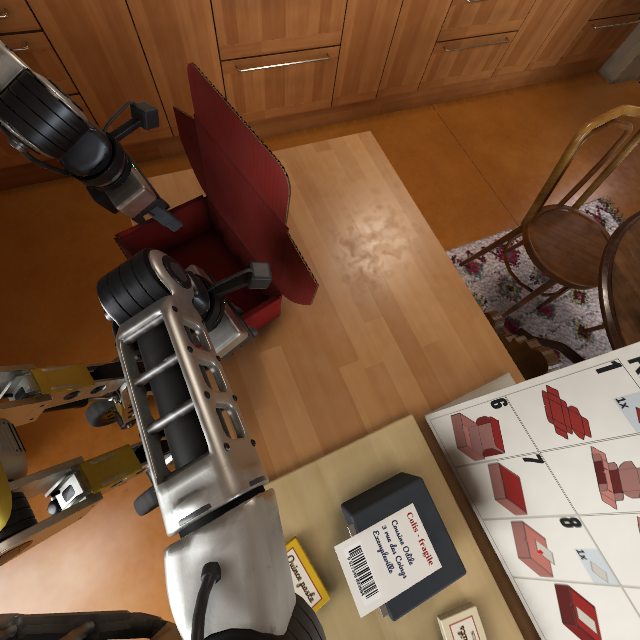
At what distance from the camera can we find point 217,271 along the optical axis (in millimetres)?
586

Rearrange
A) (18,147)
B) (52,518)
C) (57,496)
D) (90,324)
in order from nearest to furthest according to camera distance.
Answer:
(18,147) < (52,518) < (57,496) < (90,324)

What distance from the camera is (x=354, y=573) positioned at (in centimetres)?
37.6

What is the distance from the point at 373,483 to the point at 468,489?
153 millimetres

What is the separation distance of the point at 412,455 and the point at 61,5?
1.770 meters

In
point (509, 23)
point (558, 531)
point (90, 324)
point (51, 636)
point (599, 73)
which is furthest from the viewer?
point (599, 73)

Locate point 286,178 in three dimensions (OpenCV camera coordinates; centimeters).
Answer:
(-3.3, -14.1, 31.3)

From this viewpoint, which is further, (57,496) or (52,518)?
(57,496)

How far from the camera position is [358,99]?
1895mm

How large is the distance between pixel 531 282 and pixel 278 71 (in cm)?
173.6

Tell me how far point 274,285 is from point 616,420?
0.468m

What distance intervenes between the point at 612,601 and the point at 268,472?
17.97 inches

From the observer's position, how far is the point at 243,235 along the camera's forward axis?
50.1cm

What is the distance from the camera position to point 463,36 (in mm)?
1801

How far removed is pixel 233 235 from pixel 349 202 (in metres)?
0.280

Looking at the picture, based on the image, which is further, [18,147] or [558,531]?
[558,531]

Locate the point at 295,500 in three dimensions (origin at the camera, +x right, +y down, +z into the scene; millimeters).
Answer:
(-36, 266, 461)

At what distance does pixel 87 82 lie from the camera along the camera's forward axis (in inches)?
51.27

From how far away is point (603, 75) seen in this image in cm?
258.2

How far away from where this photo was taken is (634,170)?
2207 millimetres

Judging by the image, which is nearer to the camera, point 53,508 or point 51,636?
point 51,636

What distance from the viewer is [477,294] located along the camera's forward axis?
1675mm

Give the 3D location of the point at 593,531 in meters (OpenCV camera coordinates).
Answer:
(0.335, 0.259, 0.384)
